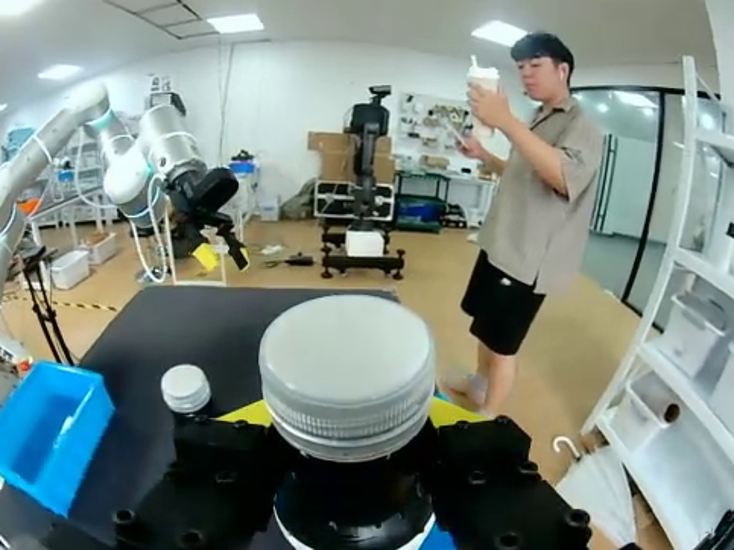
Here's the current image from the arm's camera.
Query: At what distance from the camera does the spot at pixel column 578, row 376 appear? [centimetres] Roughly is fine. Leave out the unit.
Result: 163
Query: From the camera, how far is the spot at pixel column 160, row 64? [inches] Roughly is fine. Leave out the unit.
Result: 124
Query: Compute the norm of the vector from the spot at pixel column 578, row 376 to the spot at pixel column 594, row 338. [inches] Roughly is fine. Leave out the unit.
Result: 25
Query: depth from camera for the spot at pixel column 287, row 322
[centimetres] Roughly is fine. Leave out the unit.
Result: 8
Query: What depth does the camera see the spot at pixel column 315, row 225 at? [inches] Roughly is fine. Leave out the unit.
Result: 157
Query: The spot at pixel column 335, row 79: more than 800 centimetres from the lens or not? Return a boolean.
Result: False
